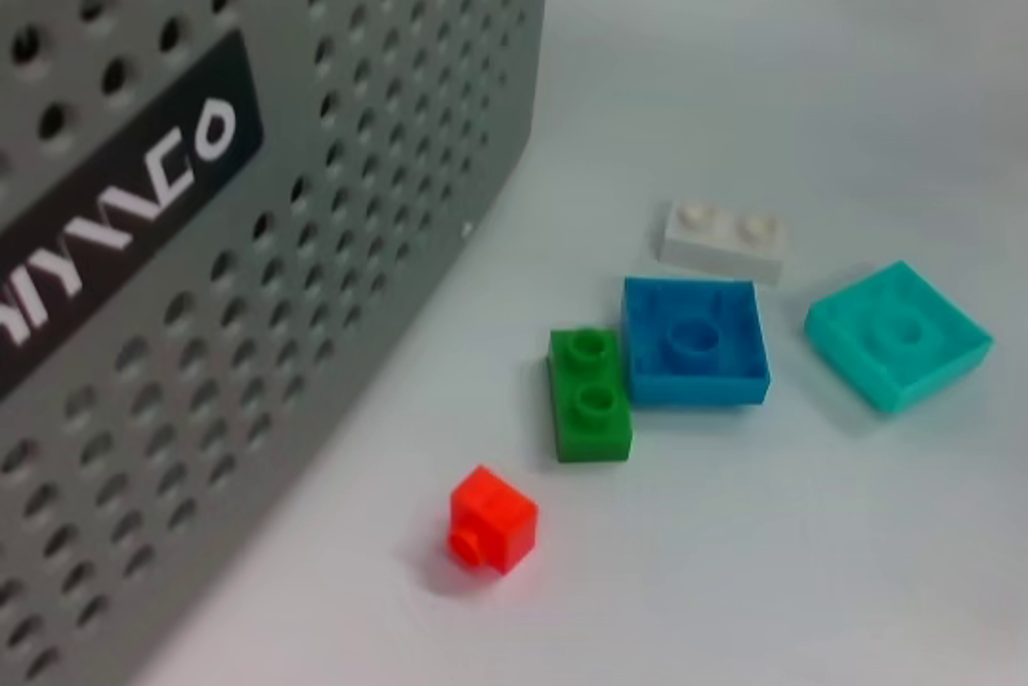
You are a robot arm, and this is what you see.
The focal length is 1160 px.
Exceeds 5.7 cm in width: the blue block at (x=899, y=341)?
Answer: no
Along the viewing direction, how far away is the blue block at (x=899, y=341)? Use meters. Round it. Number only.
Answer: 0.28
